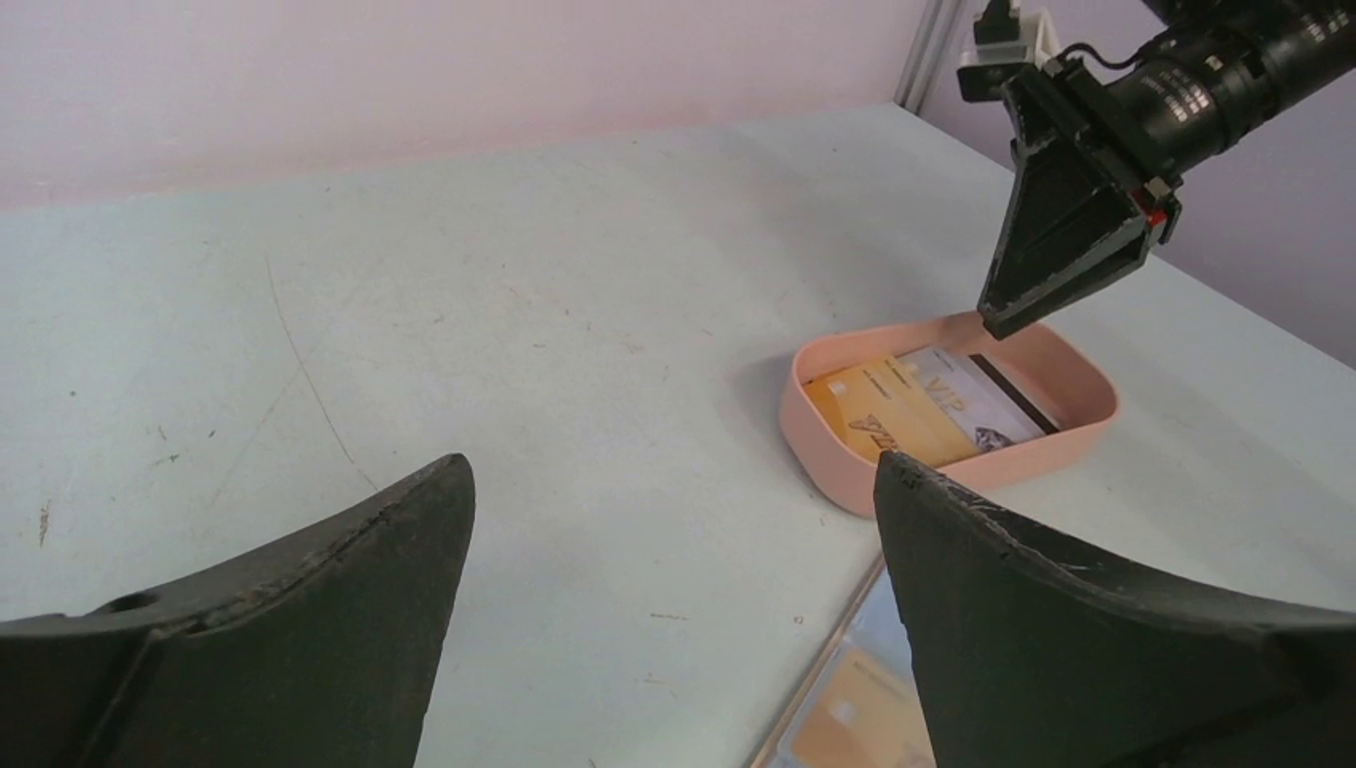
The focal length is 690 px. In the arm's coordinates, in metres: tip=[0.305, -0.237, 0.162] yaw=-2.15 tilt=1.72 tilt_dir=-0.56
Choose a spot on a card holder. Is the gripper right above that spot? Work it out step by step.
Card holder: at (832, 456)
Going straight down, the gripper lands at: (616, 748)
Error right in the image ≈ 0.093 m
Error up in the image ≈ 0.126 m
Image right, in the arm's axes = (cos(yaw), sin(yaw)) = (cos(-2.15), sin(-2.15)) = (-0.547, -0.837)
Image up, in the arm's axes = (-sin(yaw), cos(yaw)) = (0.837, -0.547)
Move = error right × image right + error up × image up = 0.093 × (-0.547, -0.837) + 0.126 × (0.837, -0.547) = (0.055, -0.147) m
New position = tip + move = (0.305, -0.237) + (0.055, -0.147) = (0.360, -0.384) m
Distance to move = √(0.055² + (-0.147)²) = 0.157 m
Lined up (within 0.02 m)? 0.157 ≥ 0.02, so no
